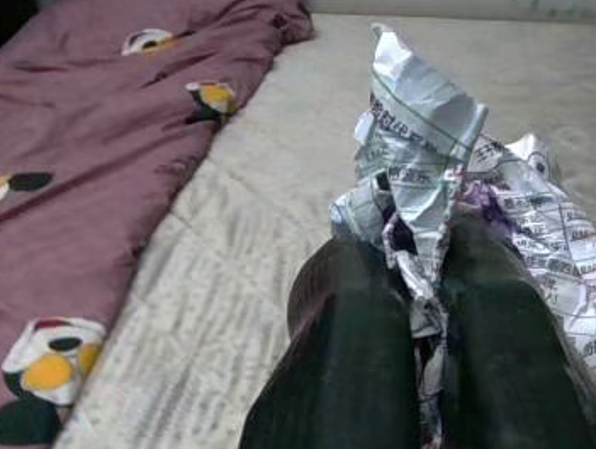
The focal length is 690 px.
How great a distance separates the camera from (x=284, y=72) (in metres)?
1.10

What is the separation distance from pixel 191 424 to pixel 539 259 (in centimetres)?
48.8

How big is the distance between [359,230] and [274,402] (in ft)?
0.08

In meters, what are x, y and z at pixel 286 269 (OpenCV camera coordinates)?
(-0.011, 0.045, 0.697)

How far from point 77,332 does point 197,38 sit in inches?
24.60

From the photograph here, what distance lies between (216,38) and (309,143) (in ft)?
1.01

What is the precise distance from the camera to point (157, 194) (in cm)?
80.0

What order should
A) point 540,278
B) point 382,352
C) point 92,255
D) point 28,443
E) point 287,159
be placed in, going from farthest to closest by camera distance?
point 287,159 → point 92,255 → point 28,443 → point 540,278 → point 382,352

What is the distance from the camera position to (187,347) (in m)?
0.62

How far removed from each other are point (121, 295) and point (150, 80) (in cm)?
43.1

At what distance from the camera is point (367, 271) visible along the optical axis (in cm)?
7.3

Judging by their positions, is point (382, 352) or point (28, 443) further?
point (28, 443)

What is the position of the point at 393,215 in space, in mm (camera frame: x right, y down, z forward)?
(11, -1, 79)

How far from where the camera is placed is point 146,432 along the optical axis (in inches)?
21.53

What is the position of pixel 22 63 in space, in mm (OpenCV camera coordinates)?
(-409, -240, 1069)

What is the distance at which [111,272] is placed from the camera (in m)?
0.68

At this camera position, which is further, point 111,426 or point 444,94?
point 111,426

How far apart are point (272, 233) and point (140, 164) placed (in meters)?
0.20

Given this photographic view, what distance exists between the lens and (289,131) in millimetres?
937

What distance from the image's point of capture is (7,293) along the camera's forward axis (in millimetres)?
655

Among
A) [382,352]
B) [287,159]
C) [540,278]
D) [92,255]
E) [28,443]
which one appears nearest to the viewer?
[382,352]

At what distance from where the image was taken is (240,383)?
1.900ft

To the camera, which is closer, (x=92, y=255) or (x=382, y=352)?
(x=382, y=352)
